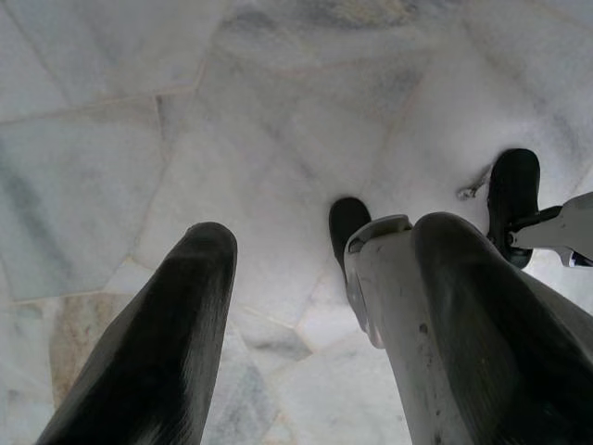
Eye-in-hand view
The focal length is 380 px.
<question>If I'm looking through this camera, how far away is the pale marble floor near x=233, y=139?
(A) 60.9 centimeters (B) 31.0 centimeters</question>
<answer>(A) 60.9 centimeters</answer>
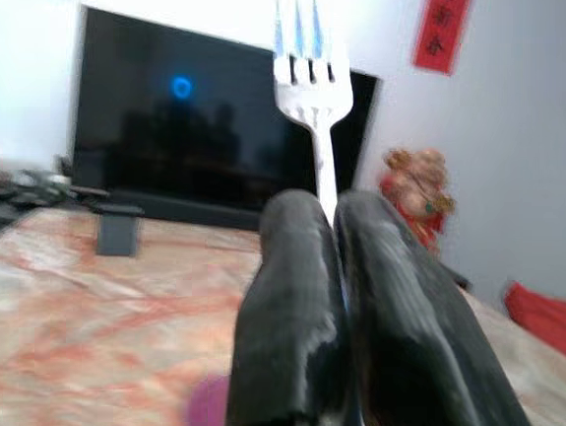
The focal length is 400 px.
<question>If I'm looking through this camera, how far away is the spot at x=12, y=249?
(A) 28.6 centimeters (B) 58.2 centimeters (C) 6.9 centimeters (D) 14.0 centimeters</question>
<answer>(B) 58.2 centimeters</answer>
